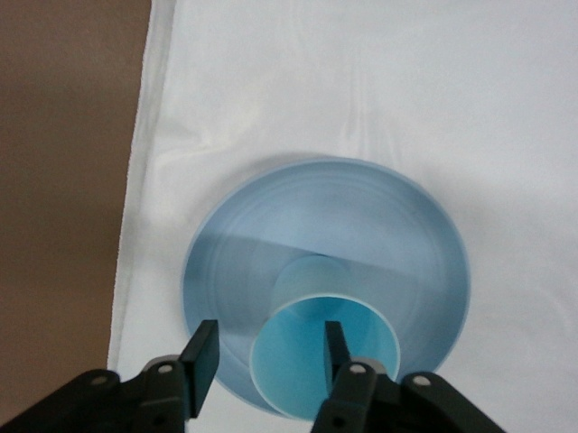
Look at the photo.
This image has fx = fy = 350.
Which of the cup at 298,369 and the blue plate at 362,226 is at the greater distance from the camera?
Of the two, the cup at 298,369 and the blue plate at 362,226, the farther is the blue plate.

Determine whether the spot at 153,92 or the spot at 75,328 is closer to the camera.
Out of the spot at 153,92 and the spot at 75,328, closest to the camera is the spot at 153,92.

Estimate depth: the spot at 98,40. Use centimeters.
The distance between the lens and the spot at 98,40 is 21.6cm.

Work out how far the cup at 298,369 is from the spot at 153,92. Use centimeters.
The estimated distance from the spot at 153,92 to the cup at 298,369 is 19.7cm.

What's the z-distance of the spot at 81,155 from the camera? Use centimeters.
Looking through the camera, the spot at 81,155 is about 23.4cm away.

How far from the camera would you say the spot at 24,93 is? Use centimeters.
Looking through the camera, the spot at 24,93 is about 22.3cm away.

